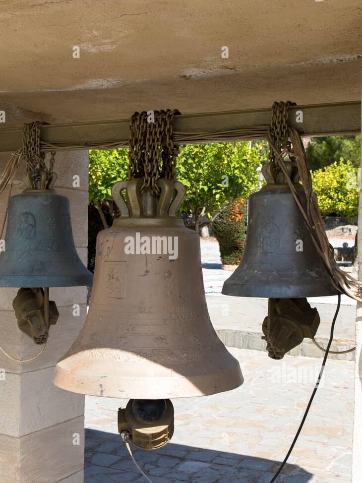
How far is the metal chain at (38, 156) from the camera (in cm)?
270.1
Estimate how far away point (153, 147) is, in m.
2.182
